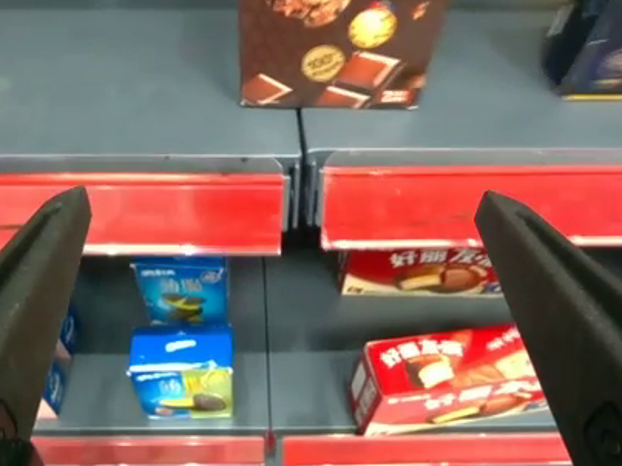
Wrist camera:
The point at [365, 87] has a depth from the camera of 0.25 metres.
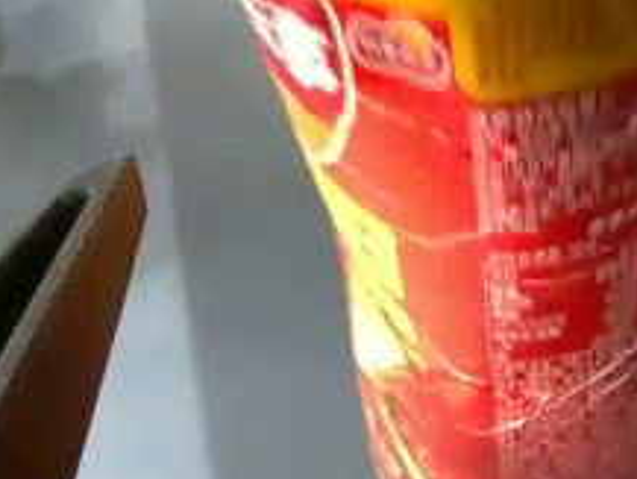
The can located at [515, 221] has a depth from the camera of 0.11 metres.
